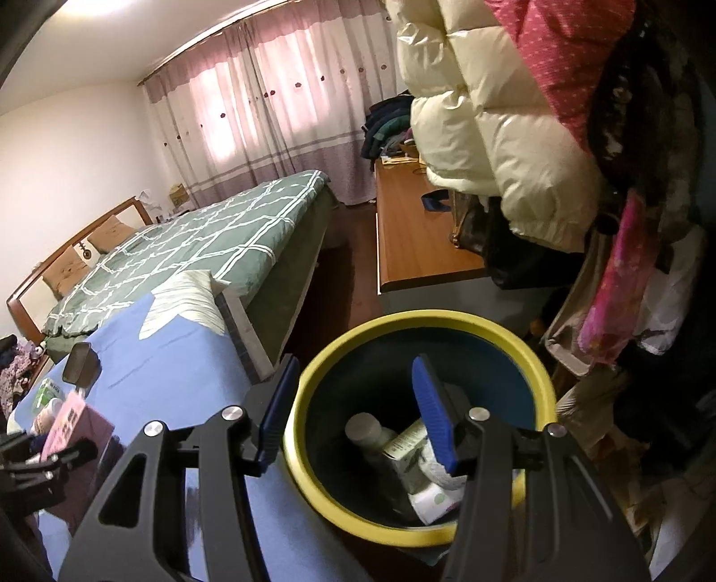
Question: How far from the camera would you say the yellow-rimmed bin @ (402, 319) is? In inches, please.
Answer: 11.6

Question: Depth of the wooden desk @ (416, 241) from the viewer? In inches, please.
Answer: 27.3

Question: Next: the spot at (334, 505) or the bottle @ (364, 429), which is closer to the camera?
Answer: spot at (334, 505)

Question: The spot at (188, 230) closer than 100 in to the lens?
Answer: yes

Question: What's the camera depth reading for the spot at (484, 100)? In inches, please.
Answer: 6.9

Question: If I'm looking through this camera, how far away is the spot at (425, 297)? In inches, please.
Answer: 22.8

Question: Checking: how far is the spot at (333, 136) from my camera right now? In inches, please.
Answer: 96.2

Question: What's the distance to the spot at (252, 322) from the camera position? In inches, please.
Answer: 32.3

